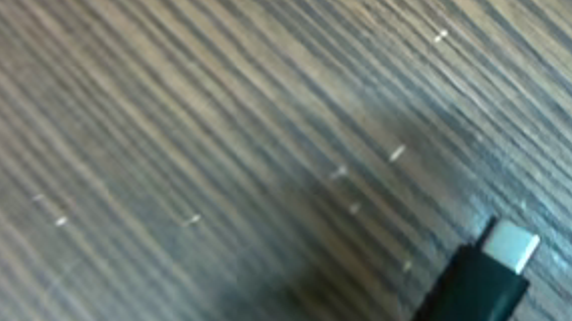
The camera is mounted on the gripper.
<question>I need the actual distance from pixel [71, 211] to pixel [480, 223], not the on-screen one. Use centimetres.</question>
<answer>7.4</answer>
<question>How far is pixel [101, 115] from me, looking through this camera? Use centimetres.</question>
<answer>12.5</answer>
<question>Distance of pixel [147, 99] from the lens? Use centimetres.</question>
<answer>12.4</answer>
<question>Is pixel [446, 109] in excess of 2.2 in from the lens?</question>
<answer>Yes.</answer>
